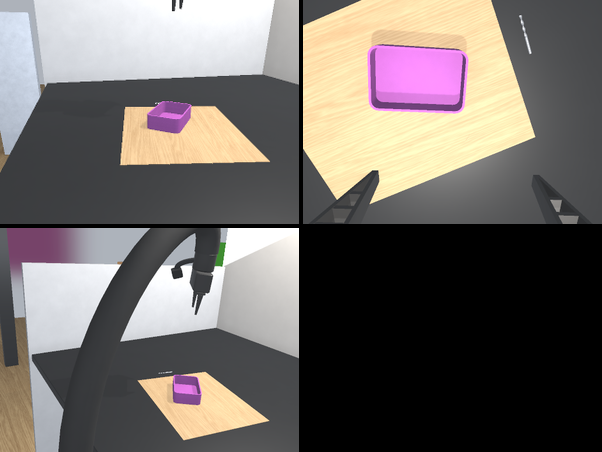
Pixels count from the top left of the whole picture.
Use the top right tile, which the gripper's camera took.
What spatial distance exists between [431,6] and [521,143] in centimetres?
24.7

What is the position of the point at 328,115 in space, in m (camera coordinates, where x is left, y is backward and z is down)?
(0.179, -0.370, 0.006)

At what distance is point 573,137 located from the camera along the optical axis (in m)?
0.418

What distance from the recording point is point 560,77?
0.386 meters

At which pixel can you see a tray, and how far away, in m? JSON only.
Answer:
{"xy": [416, 78], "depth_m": 0.363}

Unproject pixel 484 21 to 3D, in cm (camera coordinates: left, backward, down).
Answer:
(-4.3, -35.1, -12.4)

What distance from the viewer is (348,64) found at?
13.85 inches

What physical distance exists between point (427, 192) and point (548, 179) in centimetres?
20.6

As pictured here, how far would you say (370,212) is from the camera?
1.397 feet

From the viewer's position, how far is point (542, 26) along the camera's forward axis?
361 millimetres

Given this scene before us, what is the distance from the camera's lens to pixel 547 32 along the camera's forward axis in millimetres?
364

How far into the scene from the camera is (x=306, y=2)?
32.6 centimetres

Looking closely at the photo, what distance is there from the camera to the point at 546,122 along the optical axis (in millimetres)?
406
